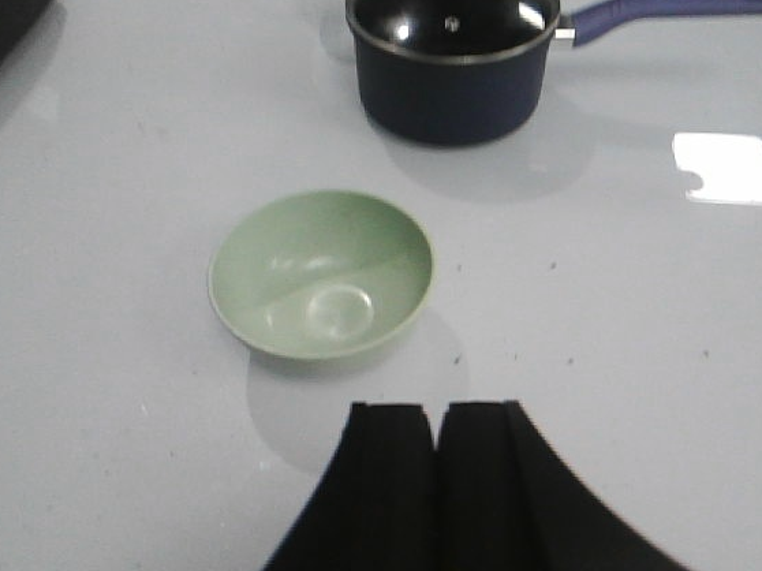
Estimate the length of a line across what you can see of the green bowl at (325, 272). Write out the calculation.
True size ≈ 13.5 cm
Edges: (209, 275), (430, 275)
Apparent size = 430 - 209 = 221 px
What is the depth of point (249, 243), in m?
0.445
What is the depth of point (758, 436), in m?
0.398
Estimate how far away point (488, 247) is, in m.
0.491
